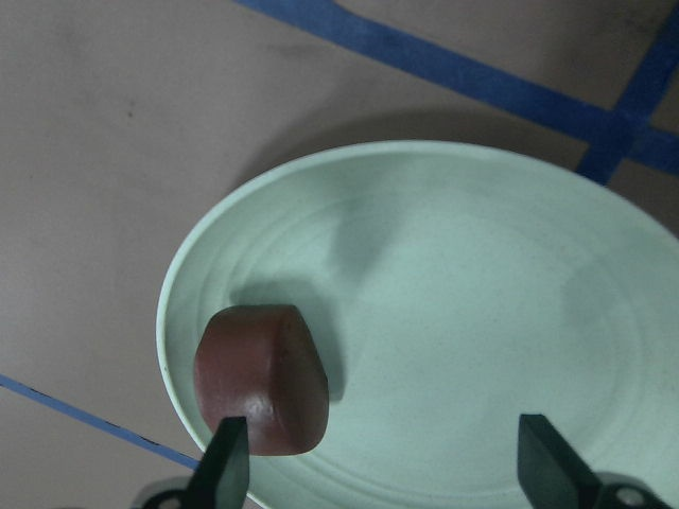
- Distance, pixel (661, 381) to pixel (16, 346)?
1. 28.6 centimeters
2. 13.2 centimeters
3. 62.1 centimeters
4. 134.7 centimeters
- 1
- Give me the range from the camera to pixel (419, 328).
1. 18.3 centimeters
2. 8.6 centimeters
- 1
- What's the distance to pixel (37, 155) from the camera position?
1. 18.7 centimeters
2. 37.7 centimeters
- 1
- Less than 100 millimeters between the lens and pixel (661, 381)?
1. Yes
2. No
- 2
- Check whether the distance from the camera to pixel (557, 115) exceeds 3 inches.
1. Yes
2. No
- 1
